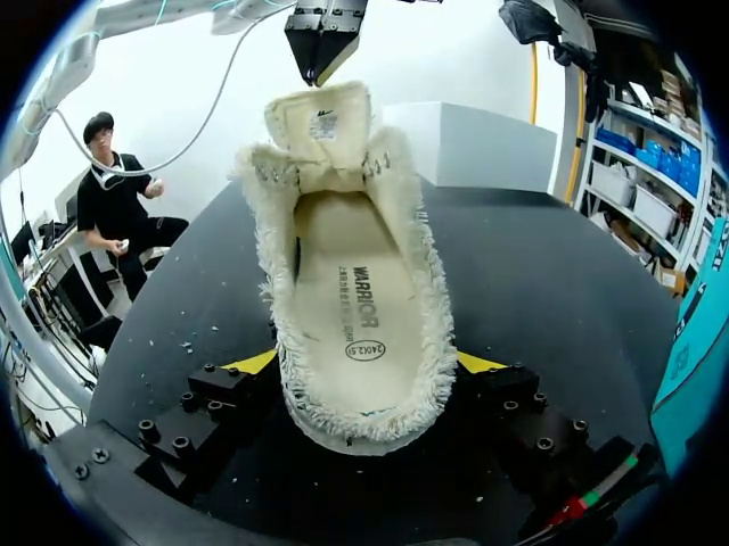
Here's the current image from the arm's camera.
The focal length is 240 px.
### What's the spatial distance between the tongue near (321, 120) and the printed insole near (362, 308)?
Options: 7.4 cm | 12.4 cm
12.4 cm

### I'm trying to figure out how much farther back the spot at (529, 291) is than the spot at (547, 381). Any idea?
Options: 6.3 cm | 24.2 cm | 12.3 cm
6.3 cm

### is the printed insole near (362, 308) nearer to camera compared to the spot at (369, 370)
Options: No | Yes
No

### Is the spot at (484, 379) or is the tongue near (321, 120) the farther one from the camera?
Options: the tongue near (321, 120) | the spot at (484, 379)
the tongue near (321, 120)

